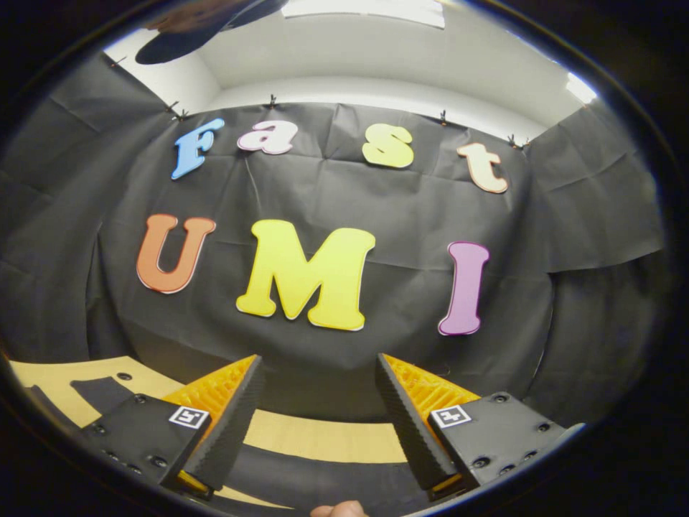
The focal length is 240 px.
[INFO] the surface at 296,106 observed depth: 96.7cm
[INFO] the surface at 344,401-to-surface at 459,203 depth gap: 22.0cm
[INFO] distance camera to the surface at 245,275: 70.6cm
